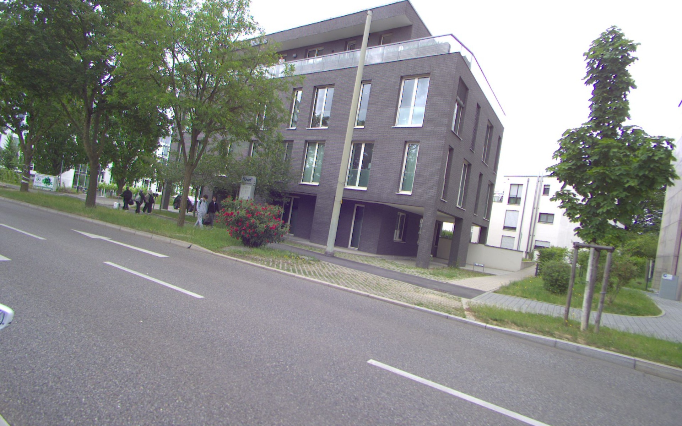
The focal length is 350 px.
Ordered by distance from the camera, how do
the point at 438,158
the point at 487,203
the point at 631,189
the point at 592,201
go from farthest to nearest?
1. the point at 487,203
2. the point at 438,158
3. the point at 592,201
4. the point at 631,189

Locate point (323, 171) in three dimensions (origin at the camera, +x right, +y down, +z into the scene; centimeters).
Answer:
(-120, -302, 2147)

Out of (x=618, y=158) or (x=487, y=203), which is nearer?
(x=618, y=158)

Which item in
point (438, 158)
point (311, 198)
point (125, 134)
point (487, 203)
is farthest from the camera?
point (125, 134)

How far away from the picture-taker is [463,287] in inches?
459

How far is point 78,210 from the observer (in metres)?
15.7

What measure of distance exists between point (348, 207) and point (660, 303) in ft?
49.0

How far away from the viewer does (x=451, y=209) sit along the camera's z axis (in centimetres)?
1931

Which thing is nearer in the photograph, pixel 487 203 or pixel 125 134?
pixel 487 203

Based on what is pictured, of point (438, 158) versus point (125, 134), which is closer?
point (438, 158)

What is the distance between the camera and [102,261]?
7097 mm

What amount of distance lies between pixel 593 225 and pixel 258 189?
16756mm

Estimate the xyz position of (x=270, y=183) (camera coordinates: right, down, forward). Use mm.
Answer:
(-4025, -2087, 19525)

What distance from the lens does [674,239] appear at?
17528 mm

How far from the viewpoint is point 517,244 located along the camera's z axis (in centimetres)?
3822

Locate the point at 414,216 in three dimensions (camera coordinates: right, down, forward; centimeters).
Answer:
(492, -39, 2406)

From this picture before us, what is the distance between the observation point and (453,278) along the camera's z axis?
48.0 ft

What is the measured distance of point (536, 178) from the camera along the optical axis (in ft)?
123

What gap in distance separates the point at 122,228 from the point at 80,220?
302 cm

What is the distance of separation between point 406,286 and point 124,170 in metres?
41.1

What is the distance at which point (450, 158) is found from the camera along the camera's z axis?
60.9ft

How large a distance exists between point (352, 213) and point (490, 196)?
38.8ft

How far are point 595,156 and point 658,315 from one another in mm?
6460
